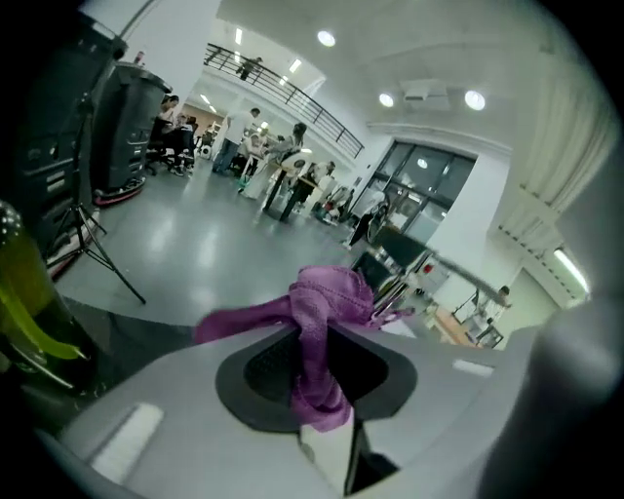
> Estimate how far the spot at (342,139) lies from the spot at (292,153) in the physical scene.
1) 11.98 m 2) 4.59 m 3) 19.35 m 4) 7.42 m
2
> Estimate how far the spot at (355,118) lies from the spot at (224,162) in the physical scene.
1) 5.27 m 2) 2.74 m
1
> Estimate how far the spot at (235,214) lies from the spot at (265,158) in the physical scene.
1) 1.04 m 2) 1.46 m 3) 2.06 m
1
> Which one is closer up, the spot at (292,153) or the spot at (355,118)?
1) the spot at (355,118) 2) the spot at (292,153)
2
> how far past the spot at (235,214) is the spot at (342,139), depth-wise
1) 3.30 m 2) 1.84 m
1
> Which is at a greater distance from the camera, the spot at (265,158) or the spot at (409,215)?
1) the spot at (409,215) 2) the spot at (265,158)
1
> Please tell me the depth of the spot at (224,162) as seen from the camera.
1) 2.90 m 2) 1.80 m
1
